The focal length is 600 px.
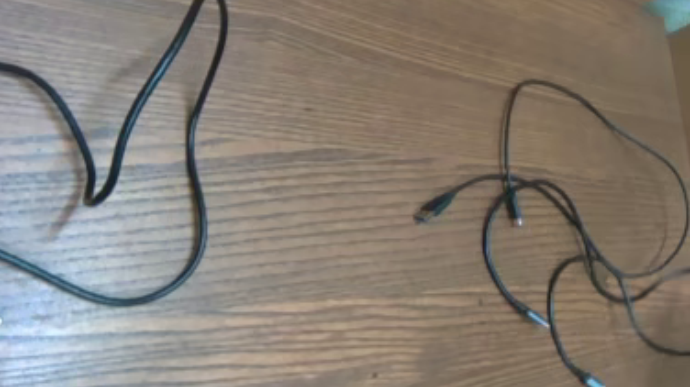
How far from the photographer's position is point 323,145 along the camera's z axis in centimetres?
48.3

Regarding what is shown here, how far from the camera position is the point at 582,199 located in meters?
0.655

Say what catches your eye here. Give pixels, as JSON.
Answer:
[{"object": "separate black cord", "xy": [90, 191]}]

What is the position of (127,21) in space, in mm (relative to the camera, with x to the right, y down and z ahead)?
(-144, -114, 420)

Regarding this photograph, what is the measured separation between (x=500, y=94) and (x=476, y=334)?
0.250 metres

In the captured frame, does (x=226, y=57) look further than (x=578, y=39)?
No

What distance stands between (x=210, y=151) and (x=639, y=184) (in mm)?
555

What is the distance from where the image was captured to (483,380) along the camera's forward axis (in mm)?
518

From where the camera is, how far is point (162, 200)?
1.326ft

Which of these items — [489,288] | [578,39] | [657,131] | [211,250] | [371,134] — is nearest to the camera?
[211,250]

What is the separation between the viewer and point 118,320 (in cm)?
37.3

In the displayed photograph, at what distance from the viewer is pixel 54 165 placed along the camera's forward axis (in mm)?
375

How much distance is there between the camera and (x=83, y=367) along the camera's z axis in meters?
0.356

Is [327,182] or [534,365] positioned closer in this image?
[327,182]

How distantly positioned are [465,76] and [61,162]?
0.373 metres

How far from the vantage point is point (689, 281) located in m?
0.748

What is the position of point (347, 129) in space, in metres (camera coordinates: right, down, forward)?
(0.004, -0.052, 0.499)
